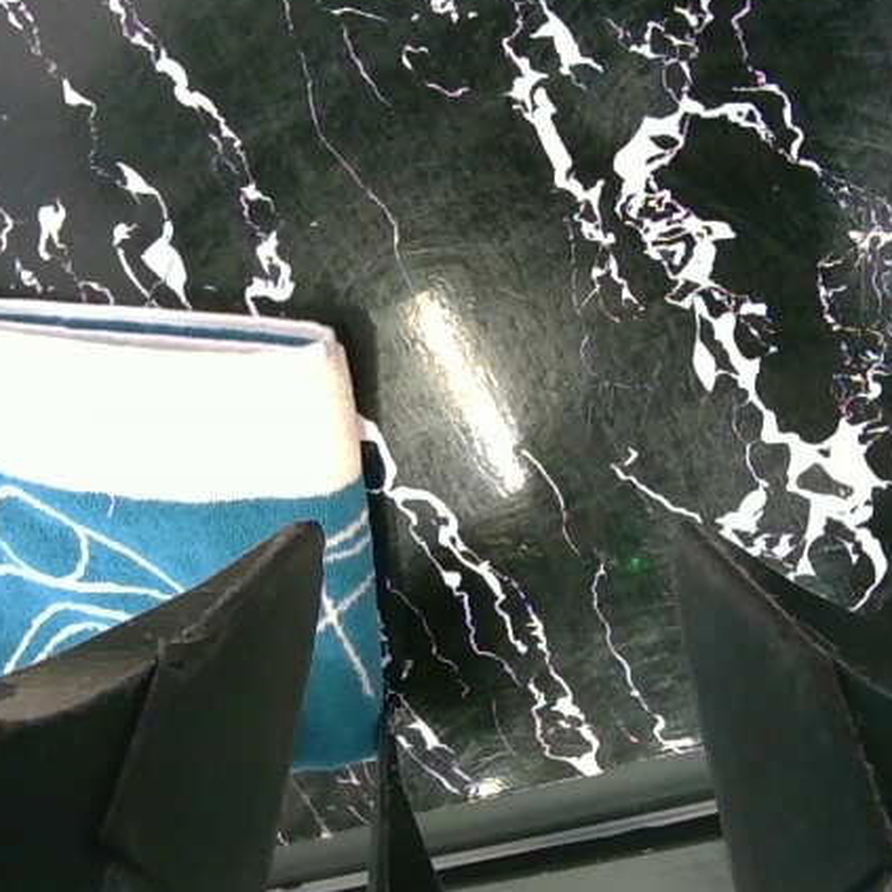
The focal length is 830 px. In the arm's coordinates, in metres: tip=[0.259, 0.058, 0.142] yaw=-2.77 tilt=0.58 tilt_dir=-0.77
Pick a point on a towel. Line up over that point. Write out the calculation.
Towel: at (43, 467)
Where the gripper would land: (606, 358)
Error right in the image ≈ -0.203 m
Error up in the image ≈ -0.045 m
Image right, in the arm's axes = (cos(yaw), sin(yaw)) = (cos(-2.77), sin(-2.77)) = (-0.932, -0.363)
Image up, in the arm's axes = (-sin(yaw), cos(yaw)) = (0.363, -0.932)
Move = error right × image right + error up × image up = -0.203 × (-0.932, -0.363) + (-0.045) × (0.363, -0.932) = (0.173, 0.116) m
New position = tip + move = (0.259, 0.058) + (0.173, 0.116) = (0.432, 0.174) m
Distance to move = √(0.173² + 0.116²) = 0.208 m
Lined up before moving (within 0.02 m)? 0.208 ≥ 0.02, so no
